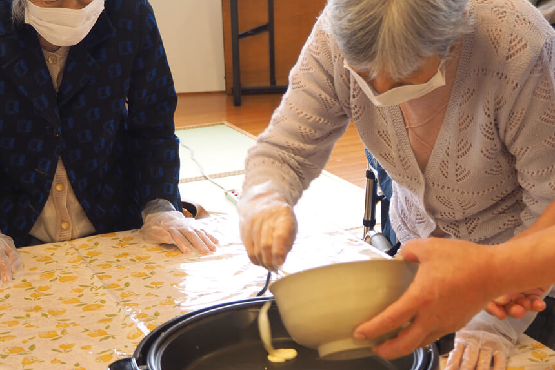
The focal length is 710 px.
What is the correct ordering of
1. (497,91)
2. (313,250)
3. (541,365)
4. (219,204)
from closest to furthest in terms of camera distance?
(541,365) < (497,91) < (313,250) < (219,204)

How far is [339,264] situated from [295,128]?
0.56 meters

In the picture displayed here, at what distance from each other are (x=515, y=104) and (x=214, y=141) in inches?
139

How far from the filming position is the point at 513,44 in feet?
3.56

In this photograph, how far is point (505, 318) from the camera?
3.10 feet

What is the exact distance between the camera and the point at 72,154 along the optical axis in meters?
1.63

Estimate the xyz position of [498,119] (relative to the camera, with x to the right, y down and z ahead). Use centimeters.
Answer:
(36, -11, 114)

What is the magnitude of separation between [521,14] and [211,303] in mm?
676

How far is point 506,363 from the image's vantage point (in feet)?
3.09

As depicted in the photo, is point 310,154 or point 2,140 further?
point 2,140

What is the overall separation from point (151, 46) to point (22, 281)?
0.67m

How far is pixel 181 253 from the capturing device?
4.56 feet

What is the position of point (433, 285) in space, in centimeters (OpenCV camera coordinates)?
(16, 10, 71)

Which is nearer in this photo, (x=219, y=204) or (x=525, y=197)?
(x=525, y=197)

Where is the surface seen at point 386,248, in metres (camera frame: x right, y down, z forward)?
(0.30, 0.17, 1.92)

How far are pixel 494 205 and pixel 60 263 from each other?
0.82m

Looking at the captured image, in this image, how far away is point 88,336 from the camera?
1086 mm

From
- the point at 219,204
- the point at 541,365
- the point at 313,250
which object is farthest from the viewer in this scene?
the point at 219,204

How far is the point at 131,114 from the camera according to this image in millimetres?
1721

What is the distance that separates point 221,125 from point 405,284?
4.28 m

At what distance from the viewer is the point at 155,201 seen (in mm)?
1627

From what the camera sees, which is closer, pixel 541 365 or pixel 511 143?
pixel 541 365

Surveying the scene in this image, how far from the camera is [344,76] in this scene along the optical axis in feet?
3.98
